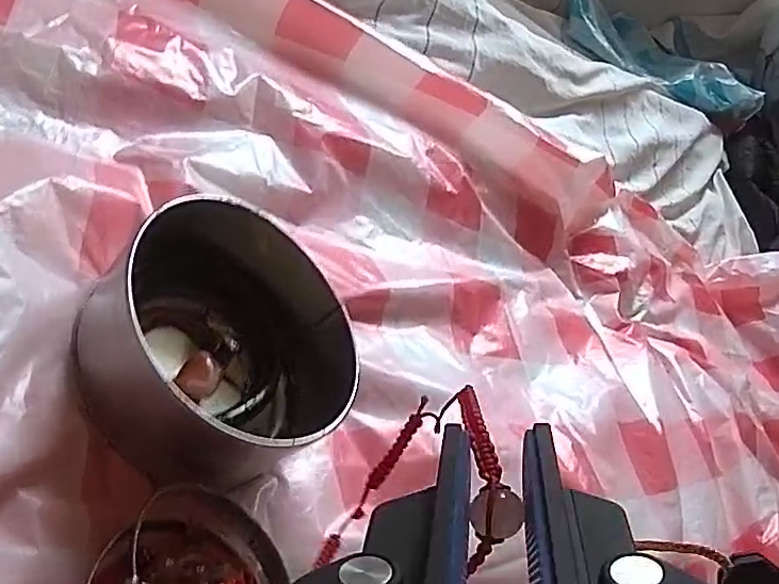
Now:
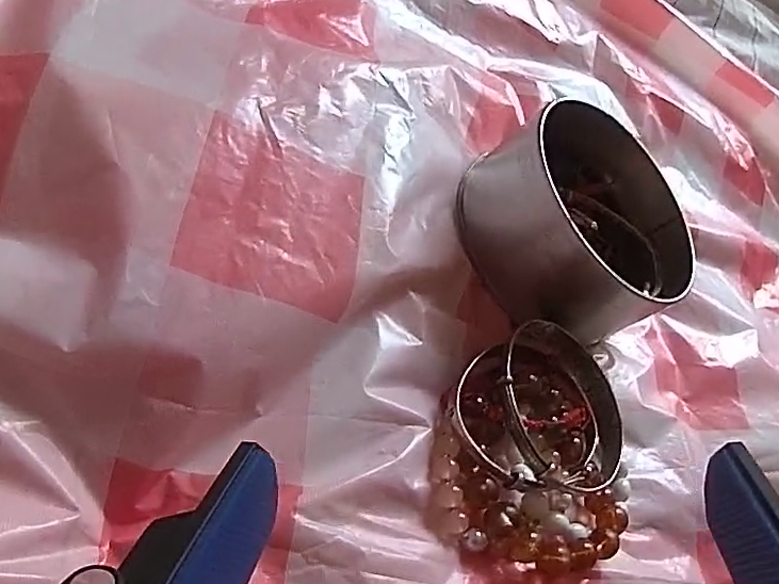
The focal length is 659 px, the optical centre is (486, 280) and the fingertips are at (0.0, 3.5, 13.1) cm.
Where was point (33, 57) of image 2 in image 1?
out of view
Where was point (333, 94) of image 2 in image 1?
out of view
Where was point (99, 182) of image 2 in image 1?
out of view
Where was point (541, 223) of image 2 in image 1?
[138, 378]
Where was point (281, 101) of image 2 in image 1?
out of view
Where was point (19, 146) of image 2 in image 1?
out of view
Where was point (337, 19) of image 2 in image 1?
out of view
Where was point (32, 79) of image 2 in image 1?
out of view
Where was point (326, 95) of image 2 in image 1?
out of view
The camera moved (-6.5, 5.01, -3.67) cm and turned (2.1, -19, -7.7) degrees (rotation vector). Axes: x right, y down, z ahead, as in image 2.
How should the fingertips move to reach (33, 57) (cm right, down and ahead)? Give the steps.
Same point in image 1: out of view, so can't triangulate
Estimated depth: about 15.6 cm
Right of the camera: about -13.7 cm
Down from the camera: about -6.7 cm
From the fingertips = (right, down, depth) - fingertips = (-13.7, -6.7, 15.6) - (0.0, 3.5, 13.1) = (-13.7, -10.2, 2.5) cm
Is that point where the fingertips would close? no
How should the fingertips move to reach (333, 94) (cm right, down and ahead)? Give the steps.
Same point in image 1: out of view, so can't triangulate
Estimated depth: about 22.9 cm
Right of the camera: about -5.6 cm
Down from the camera: about -6.8 cm
From the fingertips = (right, down, depth) - fingertips = (-5.6, -6.8, 22.9) - (0.0, 3.5, 13.1) = (-5.6, -10.3, 9.8) cm
Is that point where the fingertips would close? no
